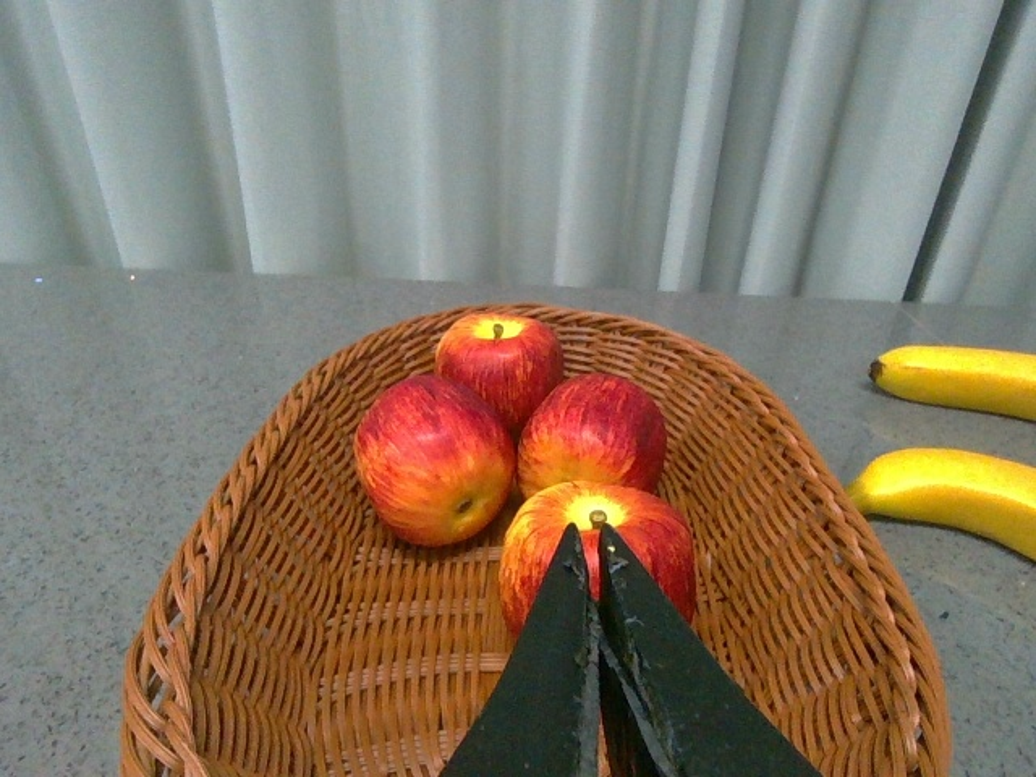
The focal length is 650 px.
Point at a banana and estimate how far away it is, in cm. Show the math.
Position in the image: (973, 492)
Opposite edges: (940, 526), (961, 451)
Apparent span = sqrt((961 - 940)**2 + (526 - 451)**2) = 78 px
Actual span ~ 4.0 cm
Depth = focal length * actual span / apparent span = 650 * 4.0 / 78 = 33.3 cm
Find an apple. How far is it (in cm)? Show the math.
Position in the image: (433, 449)
Opposite edges: (373, 401), (491, 519)
Apparent span = sqrt((491 - 373)**2 + (519 - 401)**2) = 167 px
Actual span ~ 7.3 cm
Depth = focal length * actual span / apparent span = 650 * 7.3 / 167 = 28.4 cm
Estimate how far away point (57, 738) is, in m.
0.222
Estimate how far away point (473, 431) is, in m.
0.273
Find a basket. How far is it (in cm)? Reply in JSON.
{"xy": [311, 646], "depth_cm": 24.1}
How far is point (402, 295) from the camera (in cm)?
58.9
